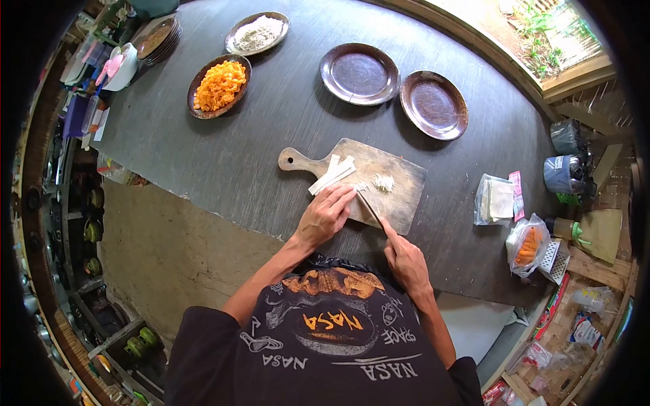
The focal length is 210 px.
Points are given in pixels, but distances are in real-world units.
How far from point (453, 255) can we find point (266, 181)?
1.640ft

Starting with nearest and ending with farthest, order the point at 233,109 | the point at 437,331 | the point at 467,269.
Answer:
the point at 437,331 < the point at 233,109 < the point at 467,269

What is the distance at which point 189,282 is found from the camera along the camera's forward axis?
58.54 inches

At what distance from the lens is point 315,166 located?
0.43m

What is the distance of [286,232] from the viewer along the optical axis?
0.46 metres

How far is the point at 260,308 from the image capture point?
271mm

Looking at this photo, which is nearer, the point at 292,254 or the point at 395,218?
the point at 292,254

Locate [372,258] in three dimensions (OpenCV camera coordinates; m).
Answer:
(0.101, 0.108, 0.458)

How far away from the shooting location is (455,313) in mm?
589

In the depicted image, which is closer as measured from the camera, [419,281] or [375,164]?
[419,281]

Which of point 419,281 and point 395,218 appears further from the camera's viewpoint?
point 395,218

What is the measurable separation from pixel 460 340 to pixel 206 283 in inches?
71.77

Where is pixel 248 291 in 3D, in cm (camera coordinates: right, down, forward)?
(-15.7, 15.8, 36.4)

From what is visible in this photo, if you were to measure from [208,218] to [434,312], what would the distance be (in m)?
1.58

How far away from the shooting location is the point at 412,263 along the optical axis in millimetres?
374

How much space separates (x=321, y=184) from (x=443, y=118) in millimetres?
352

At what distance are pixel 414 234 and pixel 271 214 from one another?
0.33 m

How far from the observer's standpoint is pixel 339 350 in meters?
0.19

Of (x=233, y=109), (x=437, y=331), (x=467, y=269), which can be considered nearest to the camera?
(x=437, y=331)

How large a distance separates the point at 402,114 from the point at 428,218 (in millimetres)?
257

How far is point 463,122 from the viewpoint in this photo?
0.41 meters

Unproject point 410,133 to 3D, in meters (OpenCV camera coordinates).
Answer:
(0.193, -0.184, 0.439)

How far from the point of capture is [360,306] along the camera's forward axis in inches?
10.95
